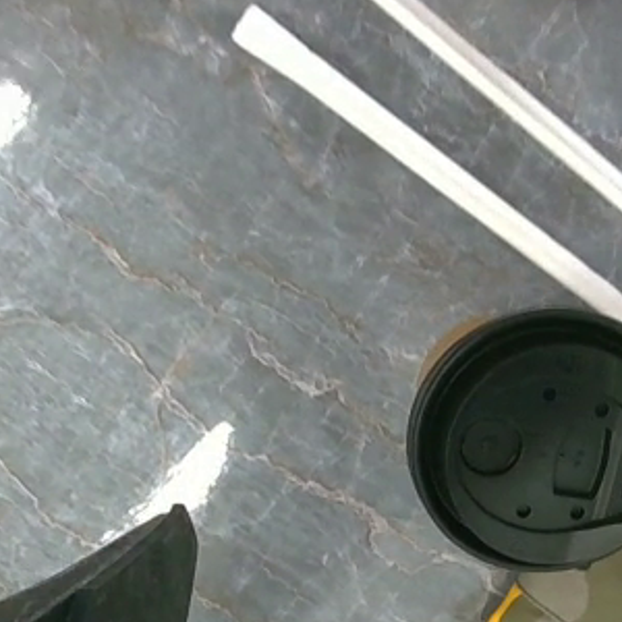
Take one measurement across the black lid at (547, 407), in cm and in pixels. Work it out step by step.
True span ≈ 8.2 cm
Edge pixels: (547, 312), (547, 569)
Span in pixels = 569 − 312 = 257 px
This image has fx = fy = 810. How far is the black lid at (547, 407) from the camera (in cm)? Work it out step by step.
Distance = focal length × true span / span in pixels = 810 × 8.2 / 257 = 25.8 cm
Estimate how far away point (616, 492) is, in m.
0.25
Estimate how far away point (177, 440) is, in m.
0.34
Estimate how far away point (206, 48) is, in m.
0.30
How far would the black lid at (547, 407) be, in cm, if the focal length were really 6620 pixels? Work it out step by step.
Distance = focal length × true span / span in pixels = 6620 × 8.2 / 257 = 211.2 cm
